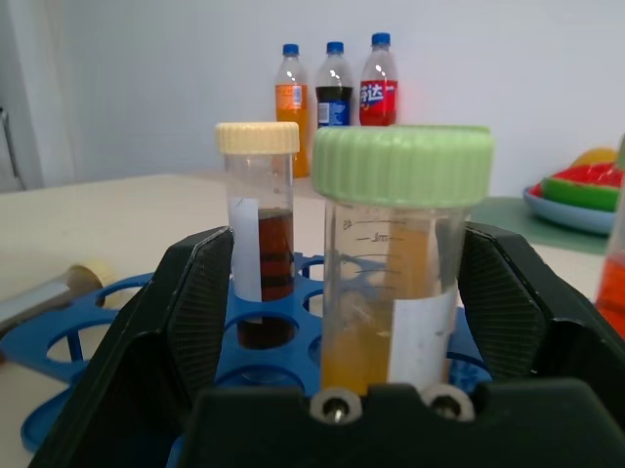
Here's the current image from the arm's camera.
How far apart are pixel [339, 249] and pixel [296, 381] in real space, point to point? (in mm) Leave out the unit.
59
How far apart are pixel [296, 313] and pixel [451, 242] in real space, point to point? (in mm) Leave out the unit.
95
How far apart are pixel [229, 175] and pixel [510, 301] in real space, point to point? (in mm) Leave out the unit.
119
From the camera's point of view, which is nearer: pixel [296, 313] or pixel [296, 381]?
pixel [296, 381]
What's the distance from my viewpoint to pixel [229, 175]? (in mm) Leave out the unit.
160
Tell me the distance between the camera and pixel [510, 301]. (in mm) Leave out the unit.
70
If I'm looking through this camera, how far away is pixel [339, 249]? (in mm) Leave out the unit.
78
